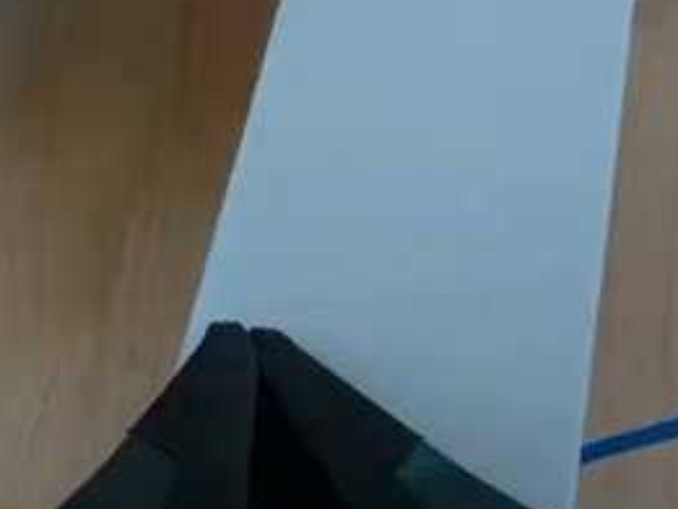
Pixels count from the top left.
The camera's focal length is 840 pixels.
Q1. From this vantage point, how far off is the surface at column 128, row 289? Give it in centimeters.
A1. 19.5 cm

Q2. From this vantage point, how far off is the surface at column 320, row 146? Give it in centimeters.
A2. 13.0 cm

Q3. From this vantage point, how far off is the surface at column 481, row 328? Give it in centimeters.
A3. 11.7 cm

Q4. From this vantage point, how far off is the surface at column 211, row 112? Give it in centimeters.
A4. 21.0 cm

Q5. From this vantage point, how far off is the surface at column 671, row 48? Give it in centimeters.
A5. 20.0 cm

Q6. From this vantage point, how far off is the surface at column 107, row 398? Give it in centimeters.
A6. 18.6 cm

